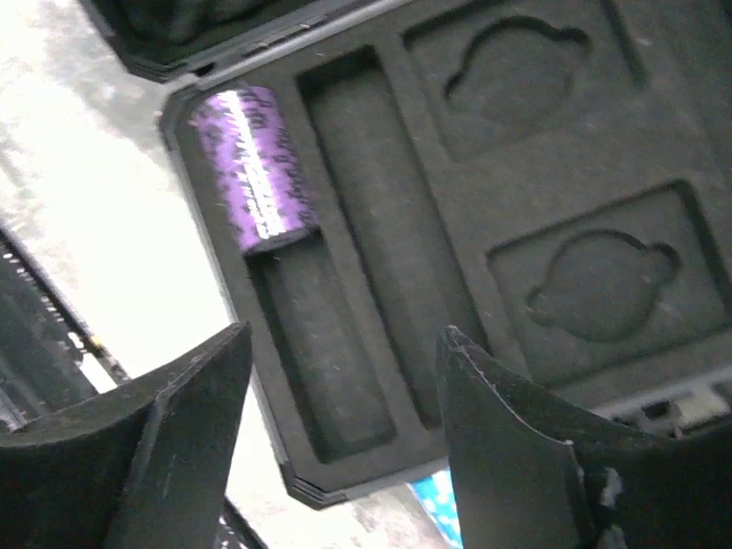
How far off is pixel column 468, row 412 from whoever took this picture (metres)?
0.107 m, roughly.
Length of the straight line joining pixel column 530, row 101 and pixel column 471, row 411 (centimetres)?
About 18.2 cm apart.
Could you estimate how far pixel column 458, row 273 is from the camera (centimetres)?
That's 23.5 cm.
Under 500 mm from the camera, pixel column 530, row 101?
Yes.
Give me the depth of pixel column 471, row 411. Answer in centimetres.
Approximately 10.3 cm.
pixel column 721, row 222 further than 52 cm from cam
No.
